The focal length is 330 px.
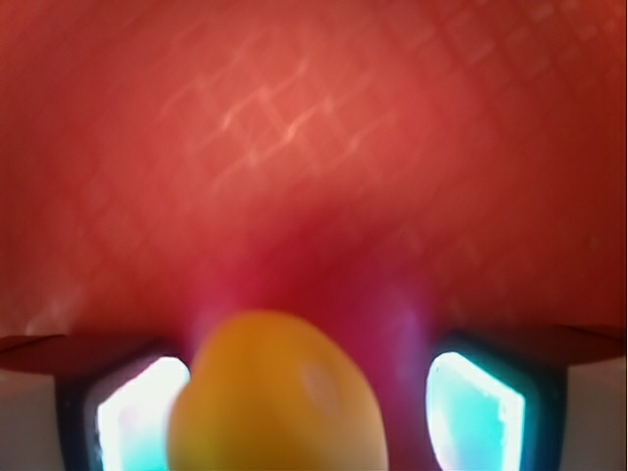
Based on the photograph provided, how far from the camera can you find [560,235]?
0.241 ft

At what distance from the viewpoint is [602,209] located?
0.07 meters

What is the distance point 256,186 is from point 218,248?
0.02 meters

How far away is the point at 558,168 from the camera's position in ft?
0.24

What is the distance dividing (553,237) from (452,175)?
0.097 feet

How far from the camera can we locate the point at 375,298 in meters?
0.07

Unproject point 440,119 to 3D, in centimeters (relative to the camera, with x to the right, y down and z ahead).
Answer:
(3.2, -2.7, 7.2)

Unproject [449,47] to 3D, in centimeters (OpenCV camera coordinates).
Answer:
(3.4, -4.4, 7.0)

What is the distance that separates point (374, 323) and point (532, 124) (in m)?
0.06

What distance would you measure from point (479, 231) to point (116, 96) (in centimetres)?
9.0

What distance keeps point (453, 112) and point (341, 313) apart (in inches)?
2.07

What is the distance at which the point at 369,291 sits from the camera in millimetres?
75

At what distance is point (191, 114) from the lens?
7.2 cm

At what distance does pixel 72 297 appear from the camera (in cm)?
7.6

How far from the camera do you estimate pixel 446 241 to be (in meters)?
0.07

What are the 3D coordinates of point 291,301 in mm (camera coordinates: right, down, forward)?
(-1, 14, 75)

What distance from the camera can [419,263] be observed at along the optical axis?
74 mm

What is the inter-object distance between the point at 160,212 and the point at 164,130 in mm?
19
